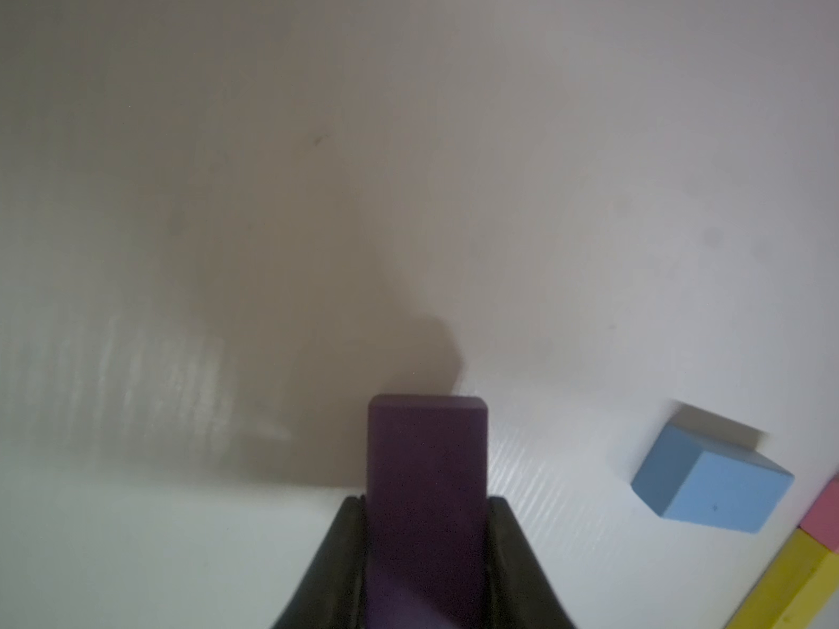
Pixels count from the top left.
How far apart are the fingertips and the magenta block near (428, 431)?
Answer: approx 2.8 centimetres
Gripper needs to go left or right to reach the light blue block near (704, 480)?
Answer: Right, as far as I can tell.
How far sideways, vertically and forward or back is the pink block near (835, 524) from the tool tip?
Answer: Should be 19.8 centimetres right, 7.4 centimetres down and 4.7 centimetres forward.
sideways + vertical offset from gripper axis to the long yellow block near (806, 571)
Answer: To center the long yellow block near (806, 571) on the tool axis, the gripper moves 18.9 centimetres right and 9.7 centimetres down.
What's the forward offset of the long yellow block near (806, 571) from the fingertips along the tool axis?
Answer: 4.0 centimetres forward.
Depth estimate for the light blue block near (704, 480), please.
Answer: Roughly 12.4 centimetres from the viewpoint.
